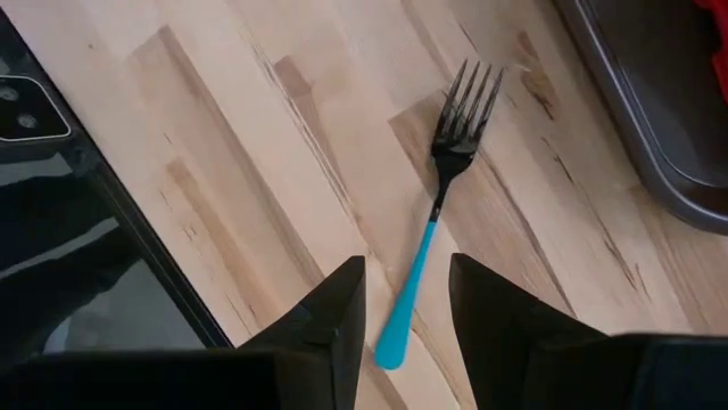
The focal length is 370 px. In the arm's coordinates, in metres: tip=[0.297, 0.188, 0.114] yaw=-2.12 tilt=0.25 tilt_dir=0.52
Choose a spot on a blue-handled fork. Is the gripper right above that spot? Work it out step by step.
Blue-handled fork: at (438, 216)
Spot straight below the gripper: (434, 187)
Offset right in the image ≈ 0.004 m
Offset up in the image ≈ -0.018 m
Image right, in the arm's axes = (cos(yaw), sin(yaw)) = (cos(-2.12), sin(-2.12)) = (-0.522, -0.853)
Image up, in the arm's axes = (-sin(yaw), cos(yaw)) = (0.853, -0.522)
Move = offset right × image right + offset up × image up = 0.004 × (-0.522, -0.853) + (-0.018) × (0.853, -0.522) = (-0.017, 0.006) m
Goal = tip + move = (0.297, 0.188) + (-0.017, 0.006) = (0.280, 0.194) m
Length of the move = √((-0.017)² + 0.006²) = 0.018 m
Lined up (within 0.02 m)? 0.018 < 0.02, so yes
